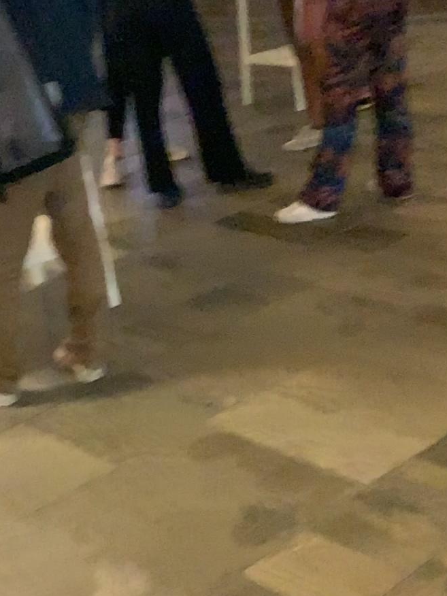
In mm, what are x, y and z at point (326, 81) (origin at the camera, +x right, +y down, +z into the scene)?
(426, -889, 4555)

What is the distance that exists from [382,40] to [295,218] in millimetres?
798

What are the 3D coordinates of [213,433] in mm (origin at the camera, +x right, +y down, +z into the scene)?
(-25, 370, 2962)

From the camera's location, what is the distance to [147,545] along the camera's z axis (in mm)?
2484

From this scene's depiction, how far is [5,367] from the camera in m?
3.27

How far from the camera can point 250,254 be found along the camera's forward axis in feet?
14.1

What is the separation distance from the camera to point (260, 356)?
11.2 ft

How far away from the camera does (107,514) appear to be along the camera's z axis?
263 centimetres

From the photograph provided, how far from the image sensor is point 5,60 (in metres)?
2.86

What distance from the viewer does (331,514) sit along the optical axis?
8.25 ft

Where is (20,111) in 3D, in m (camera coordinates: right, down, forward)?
(-0.52, -0.48, 2.86)

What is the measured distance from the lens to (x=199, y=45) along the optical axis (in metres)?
4.94

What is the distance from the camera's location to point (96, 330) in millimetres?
3565
